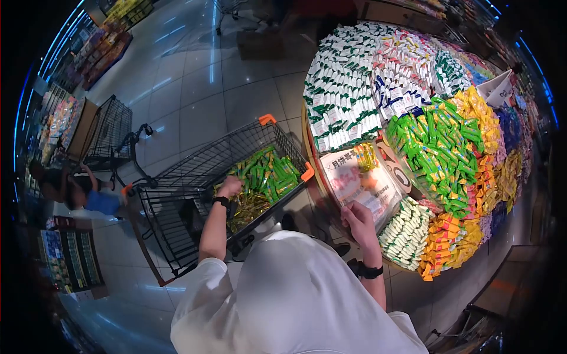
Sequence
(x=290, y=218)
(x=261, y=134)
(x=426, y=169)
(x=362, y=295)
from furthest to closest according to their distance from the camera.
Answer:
(x=290, y=218) → (x=261, y=134) → (x=426, y=169) → (x=362, y=295)

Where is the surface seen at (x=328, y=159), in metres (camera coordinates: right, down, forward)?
(0.182, -0.073, 0.789)

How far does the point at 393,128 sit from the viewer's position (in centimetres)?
59.3

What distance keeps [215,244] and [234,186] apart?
273 mm

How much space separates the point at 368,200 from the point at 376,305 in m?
0.531

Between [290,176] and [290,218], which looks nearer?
[290,176]

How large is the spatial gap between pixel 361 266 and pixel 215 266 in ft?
1.208

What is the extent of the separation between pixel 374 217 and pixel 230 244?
107.9 centimetres

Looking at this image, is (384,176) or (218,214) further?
(384,176)

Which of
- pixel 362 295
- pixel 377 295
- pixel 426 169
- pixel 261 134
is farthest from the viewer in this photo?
pixel 261 134

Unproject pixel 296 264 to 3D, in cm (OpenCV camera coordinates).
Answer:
(2.1, 19.8, 36.9)

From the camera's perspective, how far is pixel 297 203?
1533 millimetres

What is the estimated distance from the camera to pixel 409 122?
0.562 m

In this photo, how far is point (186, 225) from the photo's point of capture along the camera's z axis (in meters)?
0.807

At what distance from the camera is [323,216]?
4.818 ft

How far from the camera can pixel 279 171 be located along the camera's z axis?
1.060m

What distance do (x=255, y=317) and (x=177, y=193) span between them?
5.302 feet

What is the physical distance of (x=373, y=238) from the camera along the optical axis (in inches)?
15.87

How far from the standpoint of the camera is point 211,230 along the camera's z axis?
464 mm

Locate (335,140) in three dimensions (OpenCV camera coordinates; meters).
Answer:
(0.195, -0.142, 0.698)

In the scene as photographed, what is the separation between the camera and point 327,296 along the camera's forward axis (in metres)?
0.269

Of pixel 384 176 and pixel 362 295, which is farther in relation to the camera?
pixel 384 176

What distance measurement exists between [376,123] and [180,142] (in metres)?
1.748
